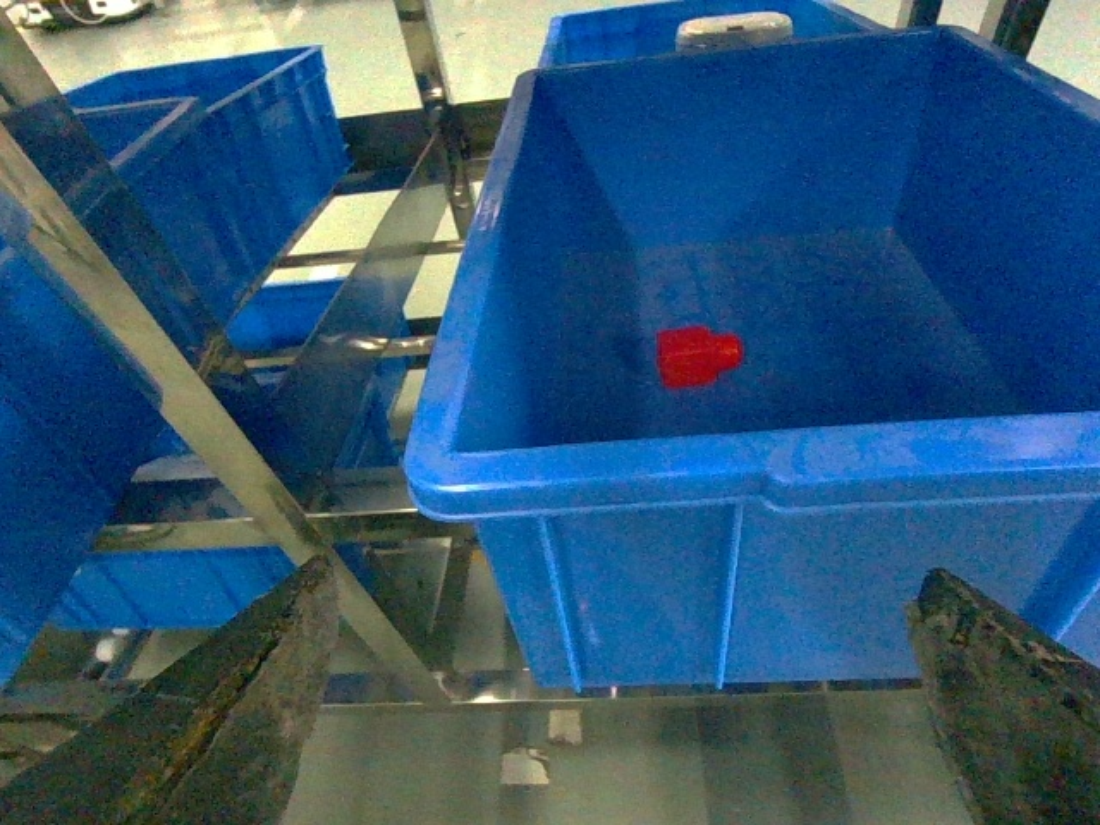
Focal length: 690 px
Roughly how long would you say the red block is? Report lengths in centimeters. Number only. 6.3
